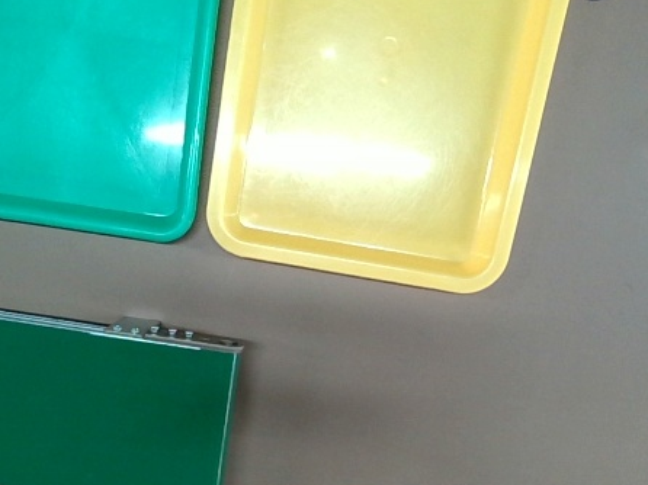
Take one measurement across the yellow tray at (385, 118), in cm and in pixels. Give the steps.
True size ≈ 26.4 cm
Edges: (222, 93), (536, 136)
Size in pixels = √((536 - 222)² + (136 - 93)²) = 317 px
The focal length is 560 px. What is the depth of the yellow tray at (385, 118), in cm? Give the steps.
Depth = focal length · true size / size in pixels = 560 · 26.4 / 317 = 46.6 cm
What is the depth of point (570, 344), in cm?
52.9
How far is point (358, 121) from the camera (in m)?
0.491
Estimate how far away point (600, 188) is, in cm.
50.0
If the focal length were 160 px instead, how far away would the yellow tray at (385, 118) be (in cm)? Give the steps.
Depth = focal length · true size / size in pixels = 160 · 26.4 / 317 = 13.3 cm
